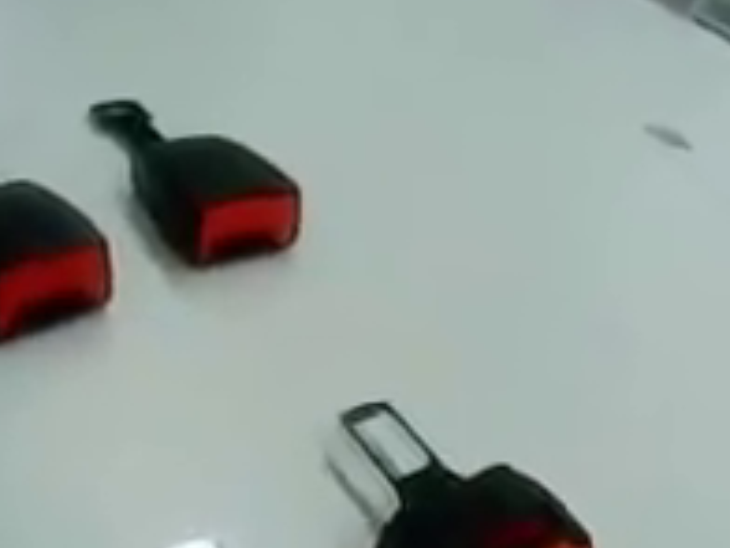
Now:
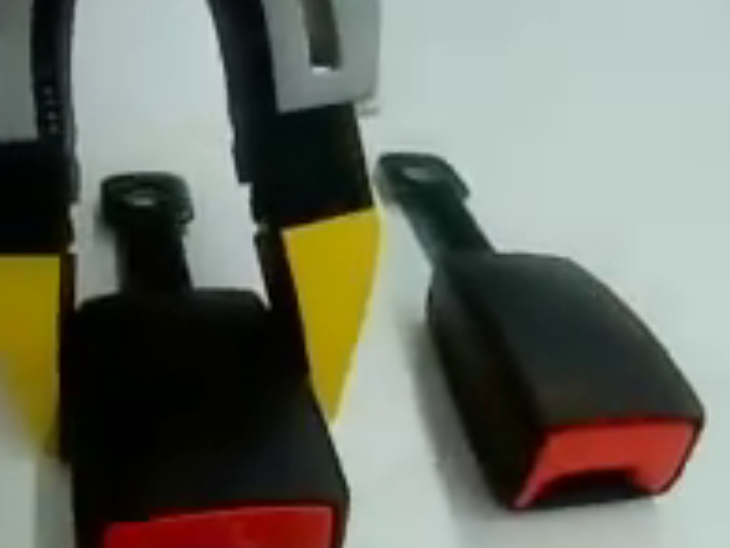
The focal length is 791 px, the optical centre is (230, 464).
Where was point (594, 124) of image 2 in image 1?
[241, 55]
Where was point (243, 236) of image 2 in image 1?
[7, 165]
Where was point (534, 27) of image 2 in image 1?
out of view
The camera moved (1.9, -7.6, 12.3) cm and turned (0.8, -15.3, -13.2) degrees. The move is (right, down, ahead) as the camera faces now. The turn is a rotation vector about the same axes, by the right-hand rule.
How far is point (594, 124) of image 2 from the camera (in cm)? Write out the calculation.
In image 1: (241, 55)
Lens distortion: too large to triangulate
Estimated depth: about 30.4 cm
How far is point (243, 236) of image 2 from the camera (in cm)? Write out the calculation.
In image 1: (7, 165)
Lens distortion: too large to triangulate
Estimated depth: about 23.3 cm
